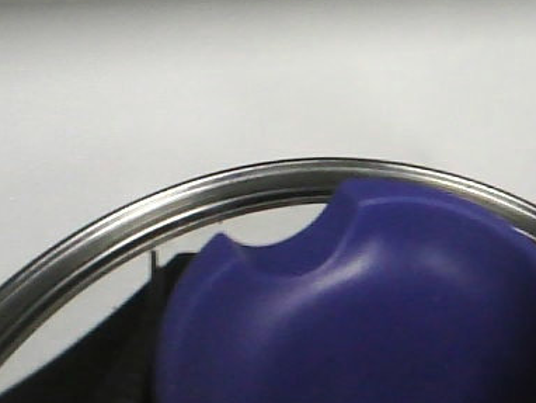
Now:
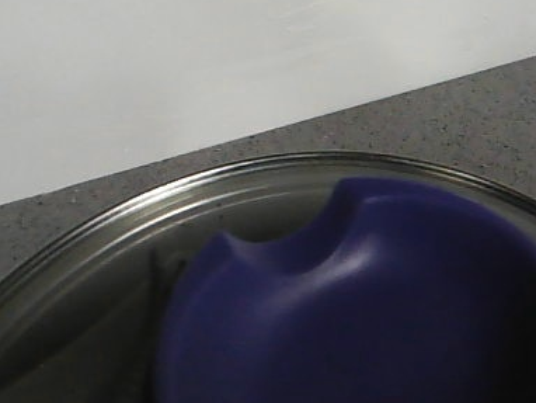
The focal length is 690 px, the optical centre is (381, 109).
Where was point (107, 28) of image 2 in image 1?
hidden
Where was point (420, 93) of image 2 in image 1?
hidden
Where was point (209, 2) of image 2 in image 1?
hidden
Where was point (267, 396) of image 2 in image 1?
on the gripper
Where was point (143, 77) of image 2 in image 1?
hidden
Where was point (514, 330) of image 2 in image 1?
on the gripper
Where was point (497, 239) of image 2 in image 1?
on the gripper
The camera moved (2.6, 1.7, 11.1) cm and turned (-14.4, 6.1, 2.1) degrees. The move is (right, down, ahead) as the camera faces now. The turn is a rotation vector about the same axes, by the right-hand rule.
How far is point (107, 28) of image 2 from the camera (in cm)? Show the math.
Match in image 1: hidden, so can't triangulate
Estimated depth ≈ 34.2 cm
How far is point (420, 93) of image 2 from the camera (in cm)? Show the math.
Match in image 1: hidden, so can't triangulate
Estimated depth ≈ 46.8 cm
